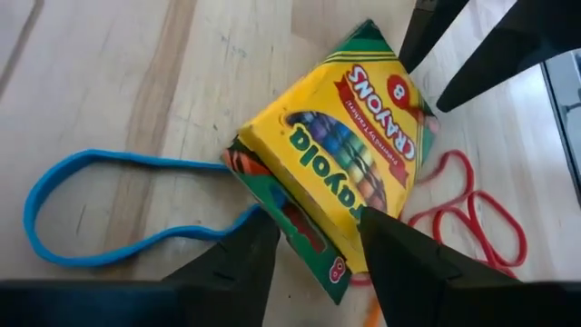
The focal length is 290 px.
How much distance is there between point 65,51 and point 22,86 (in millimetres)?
16

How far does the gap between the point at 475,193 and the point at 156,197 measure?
159mm

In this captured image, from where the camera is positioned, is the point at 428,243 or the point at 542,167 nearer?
the point at 428,243

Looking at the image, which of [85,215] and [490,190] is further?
[490,190]

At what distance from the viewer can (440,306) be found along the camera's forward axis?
0.060 metres

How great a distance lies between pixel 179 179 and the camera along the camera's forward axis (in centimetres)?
9.1

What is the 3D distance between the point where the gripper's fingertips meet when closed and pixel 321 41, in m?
0.082

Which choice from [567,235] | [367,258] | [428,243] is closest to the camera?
[428,243]

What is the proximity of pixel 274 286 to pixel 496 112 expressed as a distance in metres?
0.192

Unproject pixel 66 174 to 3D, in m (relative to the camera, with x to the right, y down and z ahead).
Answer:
(-0.061, 0.002, 0.078)

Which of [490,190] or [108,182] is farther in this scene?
[490,190]

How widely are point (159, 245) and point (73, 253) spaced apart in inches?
0.80

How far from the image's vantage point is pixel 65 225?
75 millimetres

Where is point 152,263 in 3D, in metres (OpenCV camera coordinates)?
(-0.039, 0.027, 0.082)

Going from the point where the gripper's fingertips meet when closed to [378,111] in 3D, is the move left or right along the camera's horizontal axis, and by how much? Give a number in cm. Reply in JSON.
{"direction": "right", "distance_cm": 2.7}

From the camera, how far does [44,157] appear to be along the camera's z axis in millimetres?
77

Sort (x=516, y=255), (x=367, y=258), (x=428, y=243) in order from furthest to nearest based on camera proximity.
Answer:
(x=516, y=255)
(x=367, y=258)
(x=428, y=243)

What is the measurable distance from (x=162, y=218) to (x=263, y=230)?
0.099 ft

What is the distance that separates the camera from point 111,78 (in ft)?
0.293

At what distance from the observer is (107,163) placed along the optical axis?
0.083m

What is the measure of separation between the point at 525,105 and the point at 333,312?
0.729 feet

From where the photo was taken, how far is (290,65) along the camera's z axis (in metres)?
0.124

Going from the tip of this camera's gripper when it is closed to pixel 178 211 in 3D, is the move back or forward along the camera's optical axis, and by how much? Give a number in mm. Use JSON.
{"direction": "back", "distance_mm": 21}

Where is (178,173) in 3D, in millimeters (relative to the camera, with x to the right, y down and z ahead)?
(-36, 2, 92)

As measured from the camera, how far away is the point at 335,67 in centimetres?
12.3

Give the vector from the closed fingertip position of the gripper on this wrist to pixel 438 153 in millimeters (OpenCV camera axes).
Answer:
(67, -26, 47)

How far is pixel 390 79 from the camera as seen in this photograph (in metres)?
0.133
